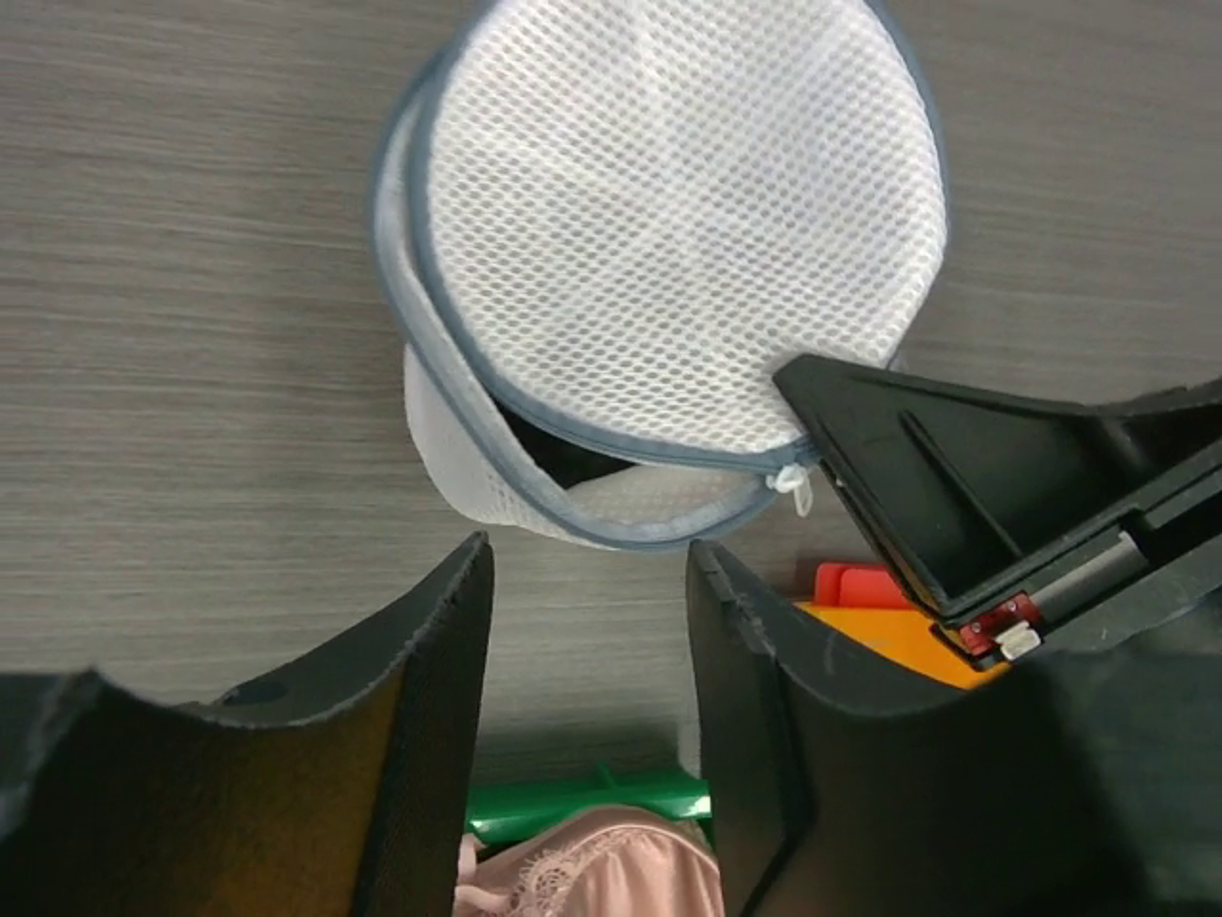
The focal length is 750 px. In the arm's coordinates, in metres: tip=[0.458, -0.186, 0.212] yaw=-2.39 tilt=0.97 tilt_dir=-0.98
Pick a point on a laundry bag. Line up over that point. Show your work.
Laundry bag: pixel (642, 201)
Where the gripper would land: (496, 535)
Offset right in the image ~ 0.024 m
Offset up in the image ~ 0.096 m
Image right, in the arm's axes = (cos(yaw), sin(yaw)) = (cos(-2.39), sin(-2.39)) = (-0.731, -0.683)
Image up, in the arm's axes = (-sin(yaw), cos(yaw)) = (0.683, -0.731)
Move = offset right * image right + offset up * image up = 0.024 * (-0.731, -0.683) + 0.096 * (0.683, -0.731) = (0.048, -0.087) m
Target = tip + move = (0.458, -0.186) + (0.048, -0.087) = (0.506, -0.273) m
Distance to move = sqrt(0.048**2 + (-0.087)**2) = 0.099 m
Already lined up (within 0.02 m)? 0.099 >= 0.02, so no
